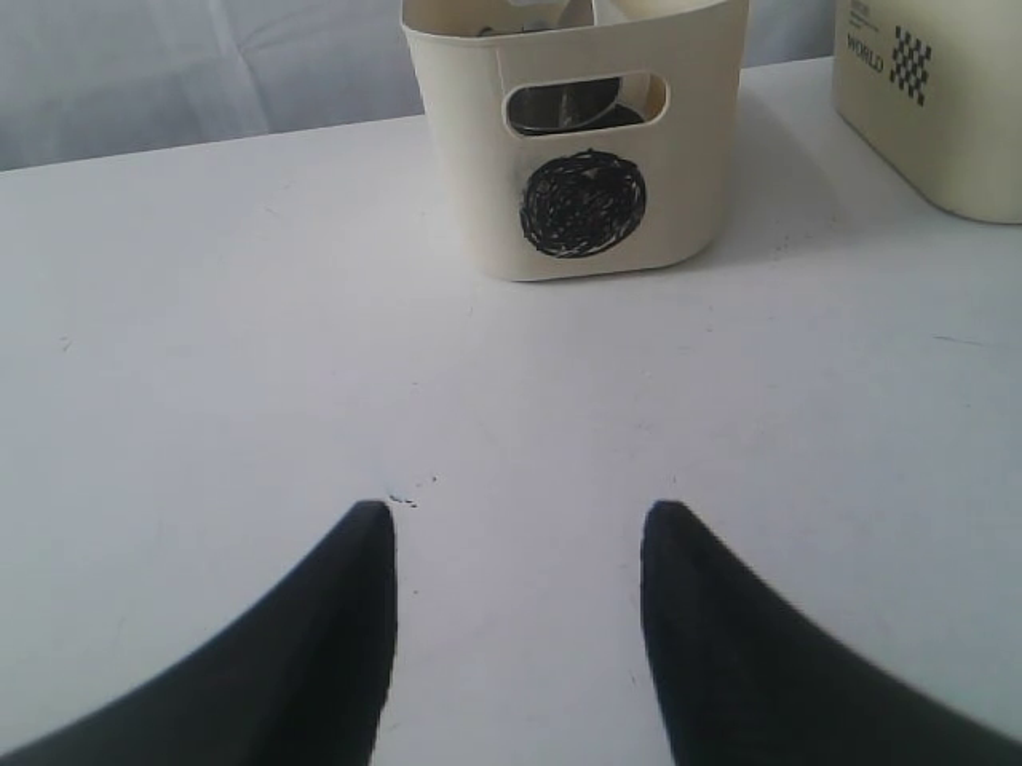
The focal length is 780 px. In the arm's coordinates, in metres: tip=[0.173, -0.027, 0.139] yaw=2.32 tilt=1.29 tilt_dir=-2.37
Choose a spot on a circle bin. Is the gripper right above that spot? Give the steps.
Circle bin: pixel (705, 160)
Where the gripper would land: below the image
Offset right in the image ≈ 0.094 m
Offset up in the image ≈ 0.308 m
Image right, in the arm's axes = (cos(yaw), sin(yaw)) = (cos(2.32), sin(2.32)) = (-0.681, 0.732)
Image up, in the arm's axes = (-sin(yaw), cos(yaw)) = (-0.732, -0.681)
Move = offset right * image right + offset up * image up = 0.094 * (-0.681, 0.732) + 0.308 * (-0.732, -0.681) = (-0.289, -0.141) m
New position = tip + move = (0.173, -0.027) + (-0.289, -0.141) = (-0.116, -0.168) m
Distance to move = sqrt((-0.289)^2 + (-0.141)^2) = 0.322 m
Lined up (within 0.02 m)? 0.322 >= 0.02, so no
